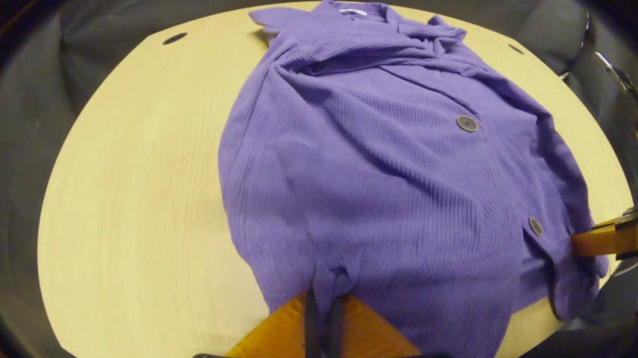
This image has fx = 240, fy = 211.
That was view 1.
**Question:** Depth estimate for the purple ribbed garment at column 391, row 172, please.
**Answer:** 18.4 cm

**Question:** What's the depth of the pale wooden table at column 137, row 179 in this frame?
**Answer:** 20.0 cm

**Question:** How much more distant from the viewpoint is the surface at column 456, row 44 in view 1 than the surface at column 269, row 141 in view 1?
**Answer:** 7.6 cm

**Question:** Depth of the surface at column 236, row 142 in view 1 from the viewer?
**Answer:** 20.2 cm

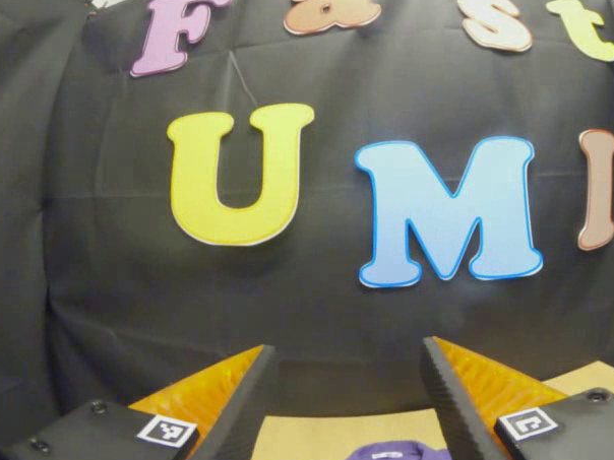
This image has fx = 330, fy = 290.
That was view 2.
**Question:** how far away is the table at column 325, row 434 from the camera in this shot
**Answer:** 58.2 cm

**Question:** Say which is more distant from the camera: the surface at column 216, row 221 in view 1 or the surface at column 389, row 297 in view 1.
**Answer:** the surface at column 216, row 221 in view 1

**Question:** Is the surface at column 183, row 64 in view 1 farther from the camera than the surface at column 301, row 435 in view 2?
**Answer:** no

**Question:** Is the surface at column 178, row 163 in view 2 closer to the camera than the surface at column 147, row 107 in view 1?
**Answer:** no

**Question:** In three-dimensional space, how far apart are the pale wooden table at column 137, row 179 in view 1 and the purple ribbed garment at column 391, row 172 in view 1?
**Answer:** 25.0 cm

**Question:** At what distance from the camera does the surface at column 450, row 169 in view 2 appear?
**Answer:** 58.1 cm

